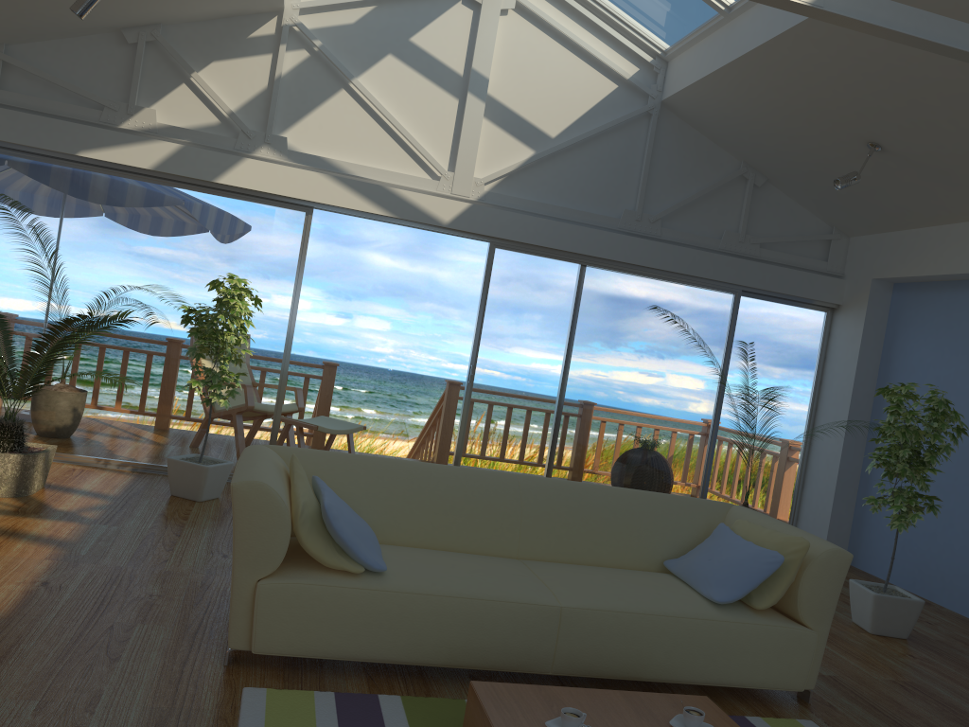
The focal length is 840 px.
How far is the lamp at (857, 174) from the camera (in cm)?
537.7
